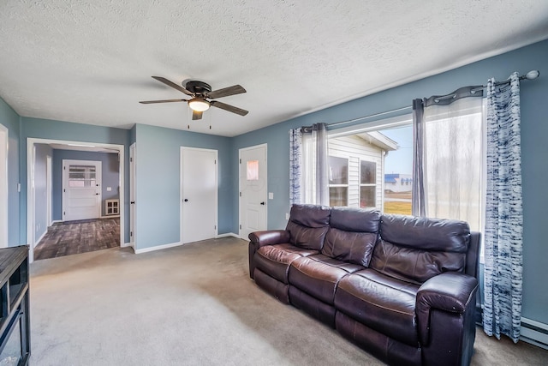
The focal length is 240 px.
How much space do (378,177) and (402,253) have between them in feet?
8.03

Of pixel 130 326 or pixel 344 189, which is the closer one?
pixel 130 326

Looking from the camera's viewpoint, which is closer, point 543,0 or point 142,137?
point 543,0

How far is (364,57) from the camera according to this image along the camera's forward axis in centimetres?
214

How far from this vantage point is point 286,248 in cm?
300

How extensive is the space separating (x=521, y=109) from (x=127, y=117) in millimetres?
4931

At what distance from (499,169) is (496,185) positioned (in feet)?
0.45

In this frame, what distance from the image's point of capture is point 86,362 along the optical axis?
1736 millimetres

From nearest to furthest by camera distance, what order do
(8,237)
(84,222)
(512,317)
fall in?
(512,317) < (8,237) < (84,222)

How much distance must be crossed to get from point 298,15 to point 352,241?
2146mm

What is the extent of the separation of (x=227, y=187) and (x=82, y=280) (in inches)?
123

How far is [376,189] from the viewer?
14.6 ft

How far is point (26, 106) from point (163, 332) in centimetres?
375

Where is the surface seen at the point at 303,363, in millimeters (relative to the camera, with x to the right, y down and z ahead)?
(214, 1312, 1714)

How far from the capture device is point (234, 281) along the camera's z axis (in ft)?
10.2

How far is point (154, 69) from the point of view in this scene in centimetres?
229

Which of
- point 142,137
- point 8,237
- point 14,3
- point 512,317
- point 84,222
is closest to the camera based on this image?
point 14,3

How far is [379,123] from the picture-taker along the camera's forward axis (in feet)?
9.54

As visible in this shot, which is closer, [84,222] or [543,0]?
[543,0]

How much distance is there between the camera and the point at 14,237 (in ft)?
11.7

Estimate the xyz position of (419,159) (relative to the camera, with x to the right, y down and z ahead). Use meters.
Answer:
(1.50, -0.25, 2.43)

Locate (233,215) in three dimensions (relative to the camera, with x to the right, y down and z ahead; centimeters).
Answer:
(-99, 79, 572)

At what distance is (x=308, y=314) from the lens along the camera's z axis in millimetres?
2318
